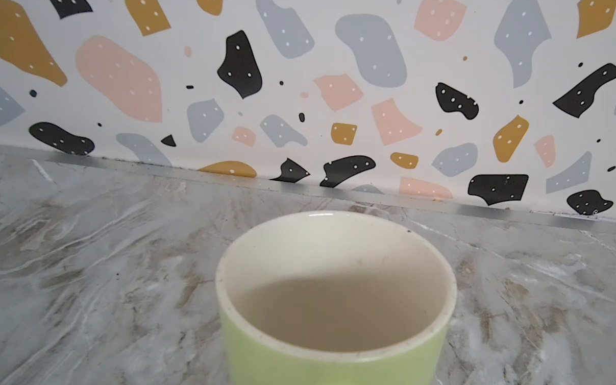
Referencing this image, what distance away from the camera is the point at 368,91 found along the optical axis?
284 mm

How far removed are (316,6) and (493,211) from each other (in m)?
0.23

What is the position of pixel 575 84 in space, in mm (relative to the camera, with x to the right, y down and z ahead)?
(209, -78, 264)

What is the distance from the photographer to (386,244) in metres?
0.14

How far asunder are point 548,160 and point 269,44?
0.26m

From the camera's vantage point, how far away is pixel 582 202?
0.33m

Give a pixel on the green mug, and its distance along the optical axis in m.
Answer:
[333,356], 0.082 m

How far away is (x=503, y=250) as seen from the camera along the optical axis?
10.68 inches

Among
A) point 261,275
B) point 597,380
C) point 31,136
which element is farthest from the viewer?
point 31,136

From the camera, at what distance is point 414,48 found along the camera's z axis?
0.26 m

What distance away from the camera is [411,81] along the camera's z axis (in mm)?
277

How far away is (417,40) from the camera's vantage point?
25.9 centimetres

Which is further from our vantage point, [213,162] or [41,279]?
[213,162]

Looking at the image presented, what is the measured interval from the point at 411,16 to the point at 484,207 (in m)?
0.18

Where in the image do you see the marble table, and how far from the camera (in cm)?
(73, 329), 20.9 cm

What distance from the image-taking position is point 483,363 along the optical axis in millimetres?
200

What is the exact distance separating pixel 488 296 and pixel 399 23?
19.3 centimetres

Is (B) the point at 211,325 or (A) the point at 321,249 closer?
(A) the point at 321,249

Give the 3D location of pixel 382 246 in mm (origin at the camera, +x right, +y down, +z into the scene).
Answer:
(32, 22, 142)
